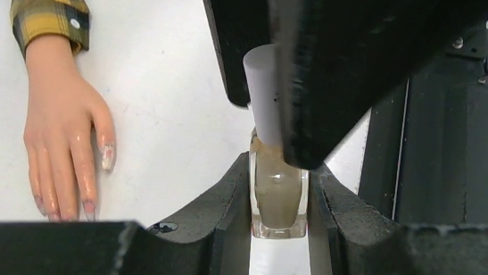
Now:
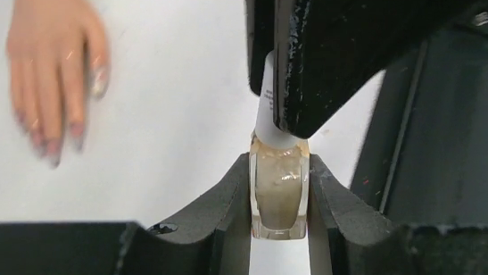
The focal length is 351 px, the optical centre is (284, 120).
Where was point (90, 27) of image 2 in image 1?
[95, 109]
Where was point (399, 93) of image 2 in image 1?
[389, 125]
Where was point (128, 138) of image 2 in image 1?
[138, 207]
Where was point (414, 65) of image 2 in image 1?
[400, 96]
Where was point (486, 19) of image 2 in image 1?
[460, 43]
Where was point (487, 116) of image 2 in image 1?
[480, 134]
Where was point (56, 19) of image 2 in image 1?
[65, 107]
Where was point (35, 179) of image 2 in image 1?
hidden
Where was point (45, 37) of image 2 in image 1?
[56, 125]
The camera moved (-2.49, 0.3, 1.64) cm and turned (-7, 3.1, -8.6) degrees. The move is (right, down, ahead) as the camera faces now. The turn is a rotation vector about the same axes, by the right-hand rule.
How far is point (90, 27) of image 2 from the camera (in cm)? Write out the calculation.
In image 1: (95, 109)
Lens distortion: small
Corrected for the turn = (95, 109) rotated by (7, -3.1, 8.6) degrees = (74, 34)
Shift in x = 74 - 90 = -16 px
Pixels from centre = 74 - 284 = -210 px
Depth = (focal length · move right - pixels from centre · move ahead) / shift = (351 · (-2.49) - (-210) · 1.64) / (-16) = (-873.99 - (-344.4)) / (-16) = -529.59 / (-16) = 33.1 cm
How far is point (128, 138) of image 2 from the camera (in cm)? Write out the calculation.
In image 1: (138, 207)
Lens distortion: small
Corrected for the turn = (138, 207) rotated by (7, -3.1, 8.6) degrees = (110, 140)
Shift in x = 110 - 128 = -18 px
Pixels from centre = 110 - 284 = -174 px
Depth = (focal length · move right - pixels from centre · move ahead) / shift = (351 · (-2.49) - (-174) · 1.64) / (-18) = (-873.99 - (-285.36)) / (-18) = -588.63 / (-18) = 32.7 cm
